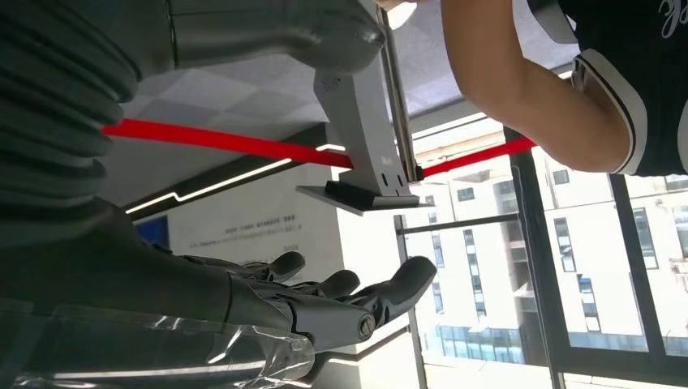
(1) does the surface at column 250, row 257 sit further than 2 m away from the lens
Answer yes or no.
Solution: Yes
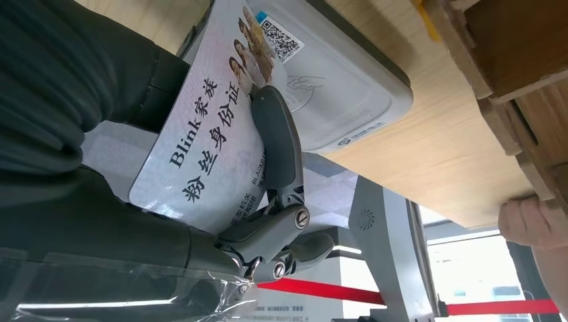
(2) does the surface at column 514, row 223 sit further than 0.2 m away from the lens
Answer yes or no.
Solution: Yes
